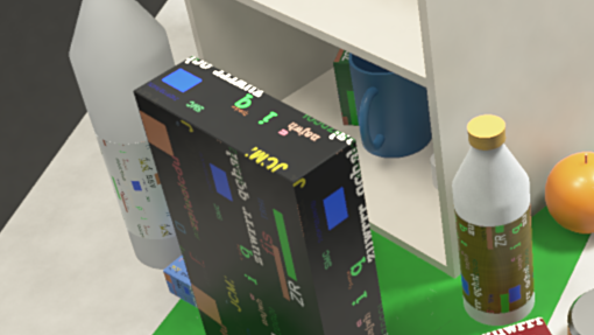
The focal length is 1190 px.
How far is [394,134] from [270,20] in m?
0.20

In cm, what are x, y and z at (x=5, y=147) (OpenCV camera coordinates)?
(-60.4, -4.1, 249.0)

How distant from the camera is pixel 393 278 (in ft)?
3.64

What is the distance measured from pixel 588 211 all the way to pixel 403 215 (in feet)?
0.61

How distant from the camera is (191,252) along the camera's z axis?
0.97 metres

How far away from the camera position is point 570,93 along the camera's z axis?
3.631 feet

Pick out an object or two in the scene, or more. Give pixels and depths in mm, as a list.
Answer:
- bottle (107,83): 1039 mm
- box (276,250): 843 mm

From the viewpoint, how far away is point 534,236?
3.685ft

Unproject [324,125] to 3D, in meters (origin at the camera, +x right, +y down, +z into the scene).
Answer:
(0.019, -0.029, 0.815)

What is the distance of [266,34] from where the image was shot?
1301 mm

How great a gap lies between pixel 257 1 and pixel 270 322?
1.100ft

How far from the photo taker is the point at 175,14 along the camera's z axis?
5.154 feet

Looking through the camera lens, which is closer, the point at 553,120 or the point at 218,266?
the point at 218,266

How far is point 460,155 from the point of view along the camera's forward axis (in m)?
1.03

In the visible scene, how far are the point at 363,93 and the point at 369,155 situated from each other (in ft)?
0.26

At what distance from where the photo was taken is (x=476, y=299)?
1.03 meters
